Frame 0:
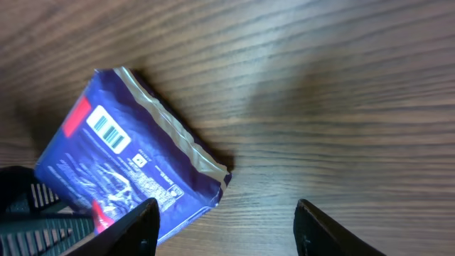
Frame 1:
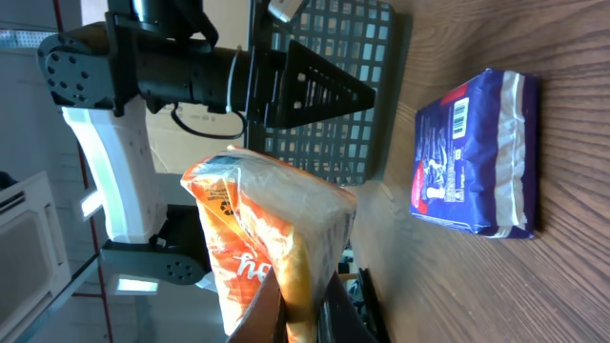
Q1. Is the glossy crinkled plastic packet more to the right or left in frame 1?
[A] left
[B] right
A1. B

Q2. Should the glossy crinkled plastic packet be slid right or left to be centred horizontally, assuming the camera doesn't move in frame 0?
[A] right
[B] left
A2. A

